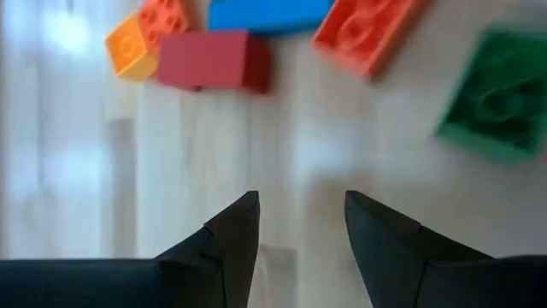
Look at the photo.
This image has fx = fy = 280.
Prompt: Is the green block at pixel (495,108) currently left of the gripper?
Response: No

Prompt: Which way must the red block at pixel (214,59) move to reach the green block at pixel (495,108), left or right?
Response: Right

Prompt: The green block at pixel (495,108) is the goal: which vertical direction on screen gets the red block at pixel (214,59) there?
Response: Down

